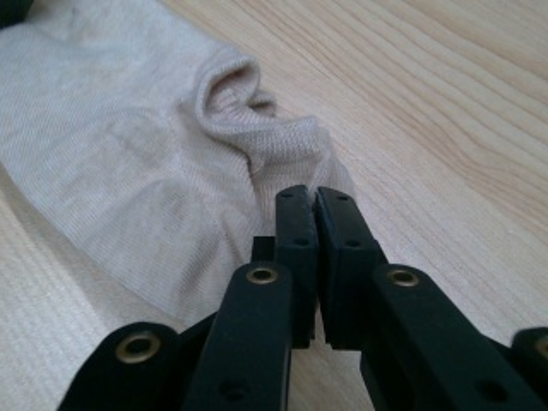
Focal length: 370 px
Query: Tell me the distance from the camera to the point at <240, 274>. Tell me briefly.
Result: Its depth is about 7.0cm.
Query: Which has the larger depth value, the point at <166, 50> or the point at <422, 358>? Tell me briefly.
Result: The point at <166, 50> is more distant.
Query: How far is the point at <122, 230> from me, looking through this camera? Tell me briefly.
Result: That's 9.8cm.
Query: Which of the point at <101, 89> and the point at <88, 297> is the camera farther from? Tell me briefly.
Result: The point at <101, 89>, it's more distant.
Query: How far from the point at <88, 297> is the point at <122, 230>? Tell me briefly.
Result: The distance is about 2.8cm.
